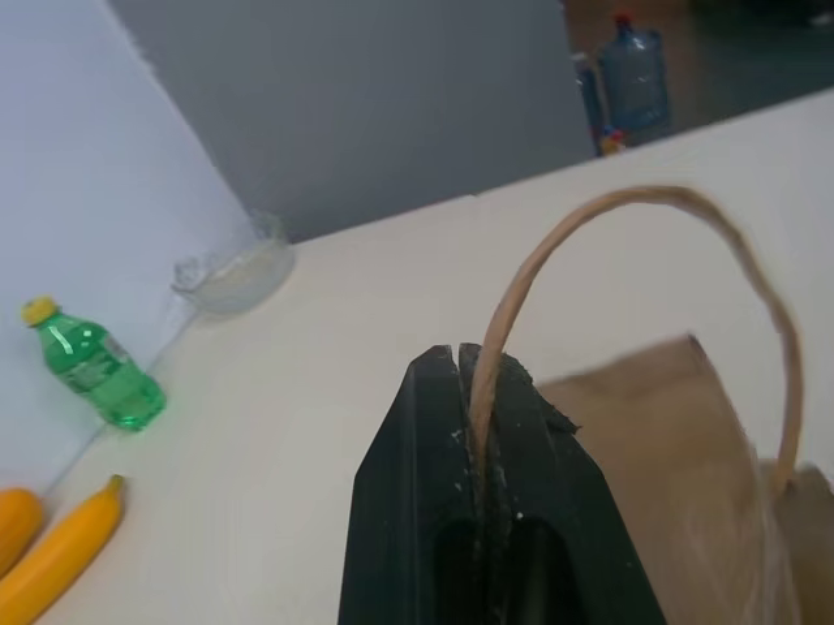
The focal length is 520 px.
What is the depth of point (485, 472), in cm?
6.5
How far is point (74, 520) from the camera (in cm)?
41.1
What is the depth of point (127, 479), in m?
0.481
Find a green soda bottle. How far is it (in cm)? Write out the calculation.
Position in the image: (82, 354)
Edge pixels: (30, 302), (149, 421)
Apparent span = √((149 − 30)² + (421 − 302)²) = 168 px
Physical span ≈ 16.0 cm
Depth = focal length × physical span / apparent span = 520 × 16.0 / 168 = 49.5 cm
